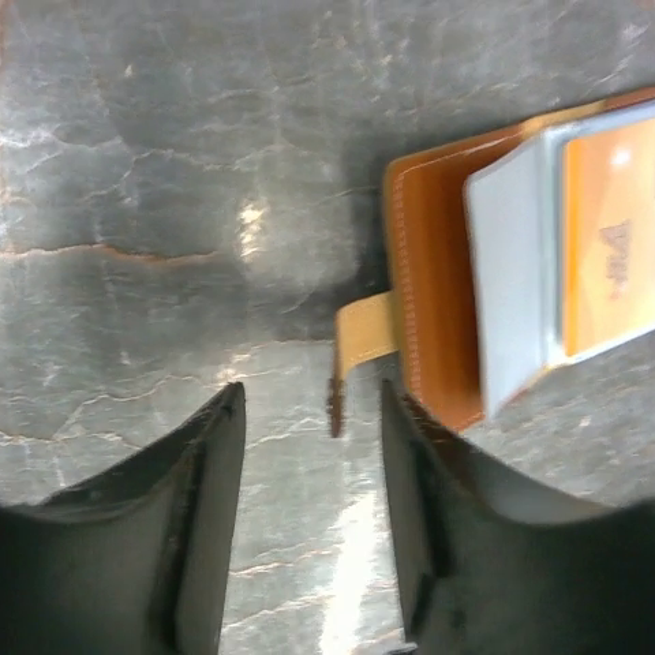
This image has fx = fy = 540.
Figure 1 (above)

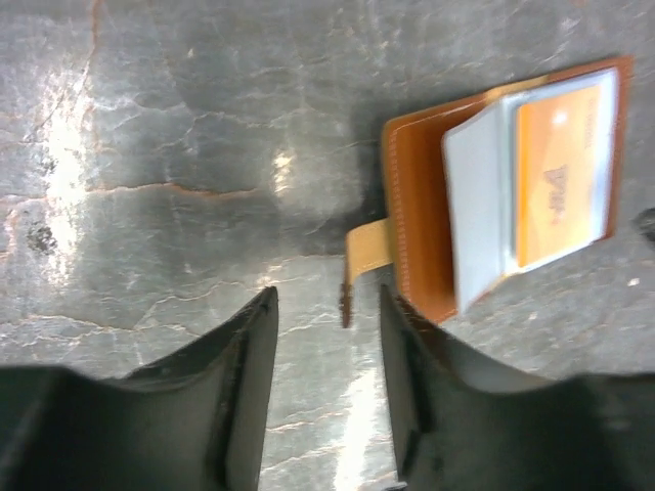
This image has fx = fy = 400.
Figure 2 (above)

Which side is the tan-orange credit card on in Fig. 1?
right
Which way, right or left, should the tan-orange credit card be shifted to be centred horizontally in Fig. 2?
left
